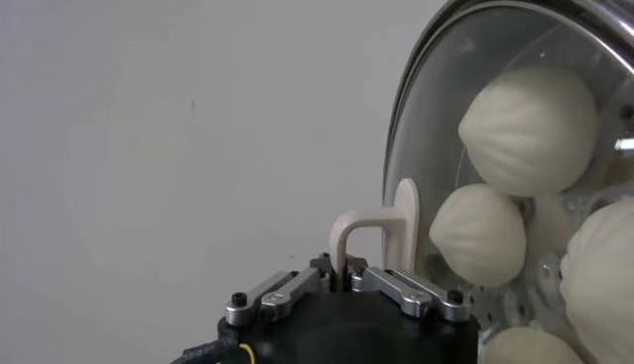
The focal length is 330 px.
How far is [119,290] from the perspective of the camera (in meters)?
0.466

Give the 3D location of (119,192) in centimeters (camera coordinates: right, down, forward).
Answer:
(-28.5, 1.0, 45.8)

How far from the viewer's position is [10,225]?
0.448 m

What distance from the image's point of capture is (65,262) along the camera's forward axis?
45.7 cm

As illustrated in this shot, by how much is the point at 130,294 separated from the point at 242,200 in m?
0.211

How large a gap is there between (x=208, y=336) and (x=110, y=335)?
14.0 cm

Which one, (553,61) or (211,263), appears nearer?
(553,61)

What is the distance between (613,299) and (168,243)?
0.480m

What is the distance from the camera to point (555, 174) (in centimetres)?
17.0

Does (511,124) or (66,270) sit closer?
(511,124)

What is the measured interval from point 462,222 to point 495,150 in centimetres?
7.0

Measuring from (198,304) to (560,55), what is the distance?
49.7 cm

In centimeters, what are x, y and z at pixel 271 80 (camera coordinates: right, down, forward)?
(-6.9, -14.9, 46.3)

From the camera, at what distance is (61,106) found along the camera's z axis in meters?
0.444

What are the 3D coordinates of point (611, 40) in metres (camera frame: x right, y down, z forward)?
(0.143, -0.071, 0.158)

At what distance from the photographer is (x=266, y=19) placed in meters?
0.450

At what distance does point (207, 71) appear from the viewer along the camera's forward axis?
1.491 ft

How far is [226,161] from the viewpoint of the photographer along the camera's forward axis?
468 mm

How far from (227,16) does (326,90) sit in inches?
6.66

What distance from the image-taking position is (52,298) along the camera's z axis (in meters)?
0.458
